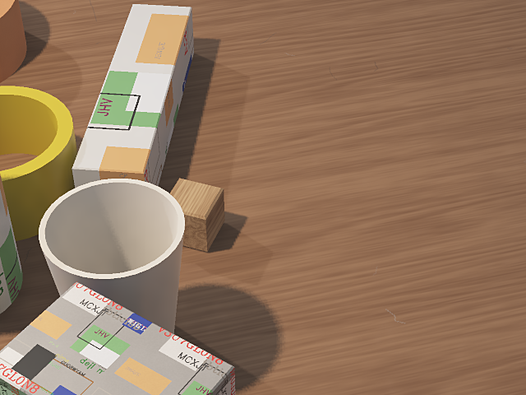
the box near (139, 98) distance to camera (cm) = 65.4
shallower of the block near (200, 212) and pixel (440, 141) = block near (200, 212)
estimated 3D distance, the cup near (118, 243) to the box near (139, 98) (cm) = 14.1
